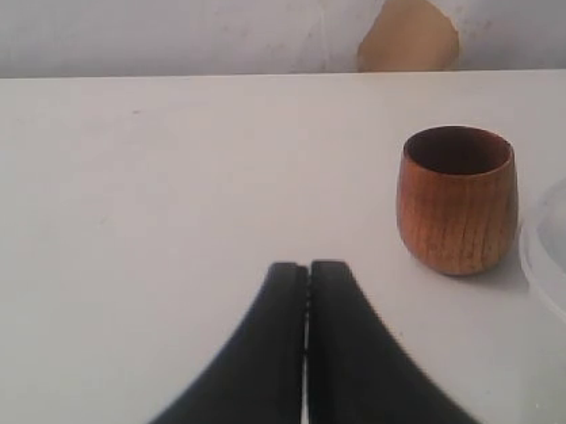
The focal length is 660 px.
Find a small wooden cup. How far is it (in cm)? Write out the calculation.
Pixel: (458, 178)
Opposite edges: (457, 128), (457, 275)
Span in the image = 275 - 128 = 147 px
Physical span: about 9.0 cm
Distance = focal length * physical span / span in the image = 660 * 9.0 / 147 = 40.4 cm
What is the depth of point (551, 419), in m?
0.333
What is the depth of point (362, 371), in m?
0.080
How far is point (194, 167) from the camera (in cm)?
54.7
